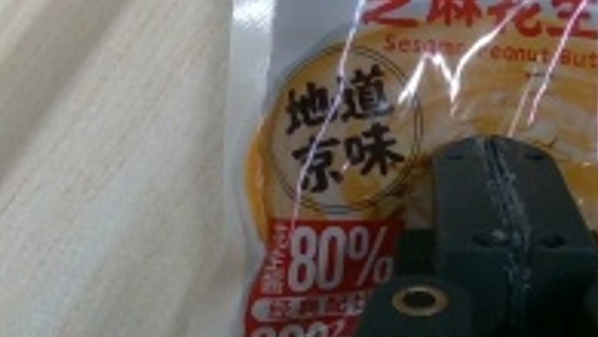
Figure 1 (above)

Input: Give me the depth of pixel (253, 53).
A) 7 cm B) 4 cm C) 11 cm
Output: C) 11 cm
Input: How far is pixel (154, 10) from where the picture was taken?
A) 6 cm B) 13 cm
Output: B) 13 cm
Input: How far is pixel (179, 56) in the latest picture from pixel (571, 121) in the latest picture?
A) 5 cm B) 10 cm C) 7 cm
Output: C) 7 cm
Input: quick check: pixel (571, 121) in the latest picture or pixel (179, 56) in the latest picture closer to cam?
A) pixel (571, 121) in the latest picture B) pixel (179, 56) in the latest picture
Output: A) pixel (571, 121) in the latest picture
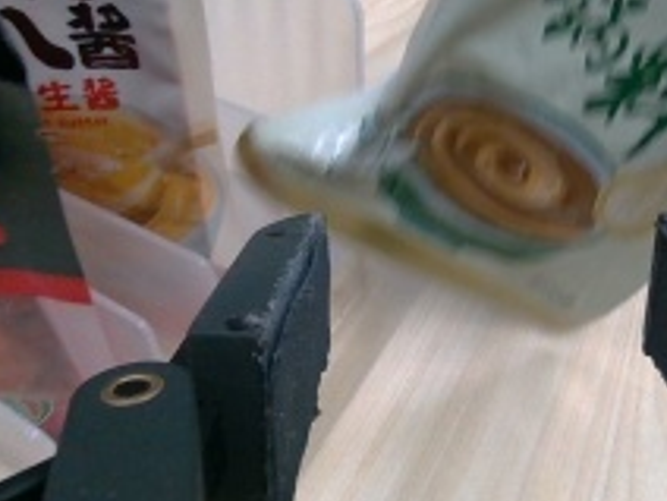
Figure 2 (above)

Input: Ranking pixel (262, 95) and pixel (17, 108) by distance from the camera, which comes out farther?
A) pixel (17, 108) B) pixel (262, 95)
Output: B) pixel (262, 95)
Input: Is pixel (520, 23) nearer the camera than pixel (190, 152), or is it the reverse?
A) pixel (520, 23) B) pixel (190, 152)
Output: A) pixel (520, 23)
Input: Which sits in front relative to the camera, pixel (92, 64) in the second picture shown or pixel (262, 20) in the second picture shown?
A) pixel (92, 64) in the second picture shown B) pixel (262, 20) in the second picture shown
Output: A) pixel (92, 64) in the second picture shown
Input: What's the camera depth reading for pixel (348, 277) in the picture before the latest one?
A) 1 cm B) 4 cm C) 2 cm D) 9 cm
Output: D) 9 cm
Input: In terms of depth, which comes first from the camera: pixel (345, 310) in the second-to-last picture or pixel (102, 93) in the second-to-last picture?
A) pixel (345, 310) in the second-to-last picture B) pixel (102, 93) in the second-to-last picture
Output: A) pixel (345, 310) in the second-to-last picture
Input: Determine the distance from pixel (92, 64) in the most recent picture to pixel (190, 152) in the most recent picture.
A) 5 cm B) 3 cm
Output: B) 3 cm
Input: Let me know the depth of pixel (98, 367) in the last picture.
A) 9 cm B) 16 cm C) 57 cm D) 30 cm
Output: B) 16 cm
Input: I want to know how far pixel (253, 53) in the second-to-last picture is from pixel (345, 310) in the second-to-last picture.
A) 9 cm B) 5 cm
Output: B) 5 cm
